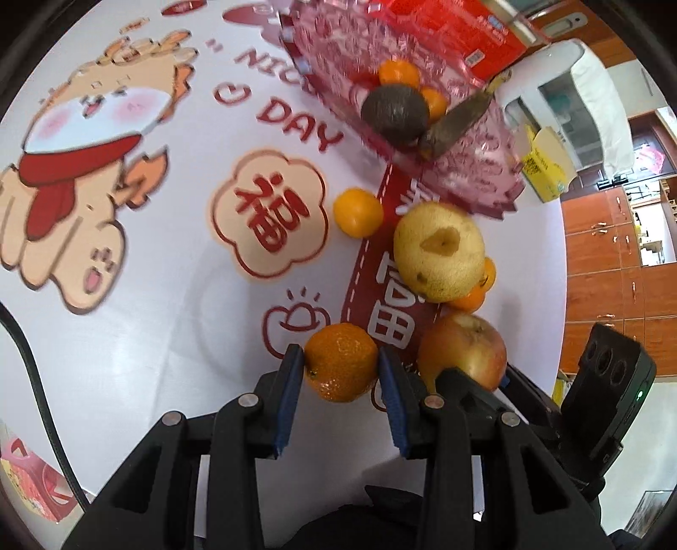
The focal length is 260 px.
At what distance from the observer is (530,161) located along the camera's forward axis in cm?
32.8

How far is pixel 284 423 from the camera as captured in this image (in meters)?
0.08

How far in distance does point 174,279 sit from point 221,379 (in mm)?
68

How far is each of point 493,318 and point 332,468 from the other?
236 mm

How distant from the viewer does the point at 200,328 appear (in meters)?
0.14

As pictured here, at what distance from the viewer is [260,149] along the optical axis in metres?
0.16

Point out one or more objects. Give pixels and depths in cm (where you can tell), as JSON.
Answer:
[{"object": "yellow pear", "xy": [440, 250], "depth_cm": 15.3}, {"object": "red packet", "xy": [448, 30]}, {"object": "tangerine", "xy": [340, 367], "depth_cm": 11.4}, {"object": "dark banana", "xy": [460, 120], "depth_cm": 20.7}, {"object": "yellow box", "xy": [546, 169], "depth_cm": 32.5}, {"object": "avocado", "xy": [395, 112], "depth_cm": 16.2}]

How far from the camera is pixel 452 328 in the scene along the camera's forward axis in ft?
0.50

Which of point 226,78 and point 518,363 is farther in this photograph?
point 518,363

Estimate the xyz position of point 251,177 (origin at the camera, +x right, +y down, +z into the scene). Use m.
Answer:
(-0.058, -0.075, 0.160)

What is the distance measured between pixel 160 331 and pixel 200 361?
31 mm

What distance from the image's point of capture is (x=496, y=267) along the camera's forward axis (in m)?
0.28

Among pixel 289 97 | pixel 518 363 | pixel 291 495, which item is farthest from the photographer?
pixel 518 363

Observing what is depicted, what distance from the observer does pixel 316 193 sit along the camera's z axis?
18.0 cm

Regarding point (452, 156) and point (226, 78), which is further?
point (452, 156)

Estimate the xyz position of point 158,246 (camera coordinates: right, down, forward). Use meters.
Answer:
(-0.110, -0.025, 0.131)

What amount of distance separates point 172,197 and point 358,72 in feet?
0.74

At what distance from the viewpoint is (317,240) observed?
0.583 feet
